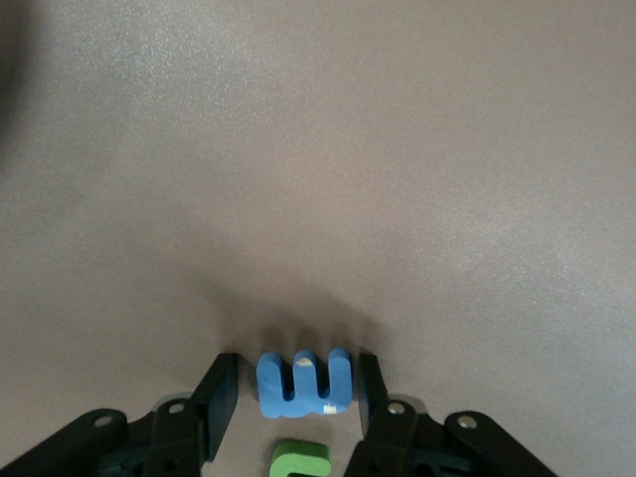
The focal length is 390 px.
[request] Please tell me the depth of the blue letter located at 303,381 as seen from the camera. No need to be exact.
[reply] 0.15 m
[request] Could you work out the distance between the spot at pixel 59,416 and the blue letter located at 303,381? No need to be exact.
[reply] 0.10 m
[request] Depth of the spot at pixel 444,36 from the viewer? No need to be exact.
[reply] 0.13 m
